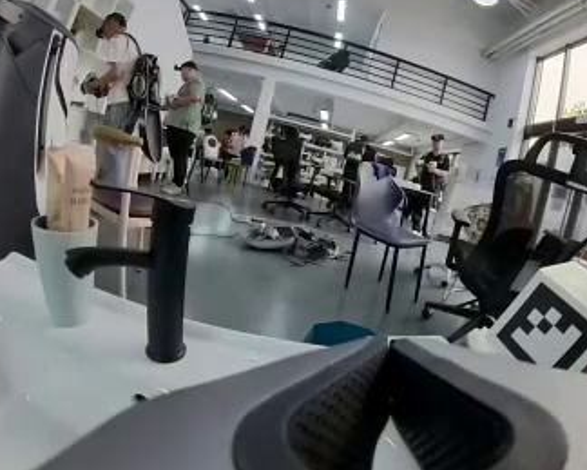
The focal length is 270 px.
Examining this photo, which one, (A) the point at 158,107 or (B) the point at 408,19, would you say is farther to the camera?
(B) the point at 408,19

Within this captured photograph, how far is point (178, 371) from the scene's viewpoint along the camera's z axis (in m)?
0.301

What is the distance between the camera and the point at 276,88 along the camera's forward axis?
5592mm

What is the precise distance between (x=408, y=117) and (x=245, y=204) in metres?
4.010

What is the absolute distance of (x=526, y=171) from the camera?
0.648m

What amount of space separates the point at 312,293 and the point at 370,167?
86.7 centimetres

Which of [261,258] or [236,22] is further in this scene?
[236,22]

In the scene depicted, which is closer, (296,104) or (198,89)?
(198,89)

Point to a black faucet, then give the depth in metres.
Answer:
[158, 283], 0.294 metres

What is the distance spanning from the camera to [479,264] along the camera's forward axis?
0.963 metres

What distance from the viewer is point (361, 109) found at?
5.641 m

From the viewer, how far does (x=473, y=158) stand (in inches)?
211.14

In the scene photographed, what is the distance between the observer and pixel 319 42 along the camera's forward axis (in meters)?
5.193

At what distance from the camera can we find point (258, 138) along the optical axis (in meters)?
5.439

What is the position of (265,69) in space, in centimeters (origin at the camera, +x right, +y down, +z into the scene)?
(-73.7, -328.2, 516.5)

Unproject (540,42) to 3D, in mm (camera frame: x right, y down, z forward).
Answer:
(4724, -4010, 3200)

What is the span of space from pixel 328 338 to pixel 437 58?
6.464 meters

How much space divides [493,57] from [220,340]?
24.426 ft
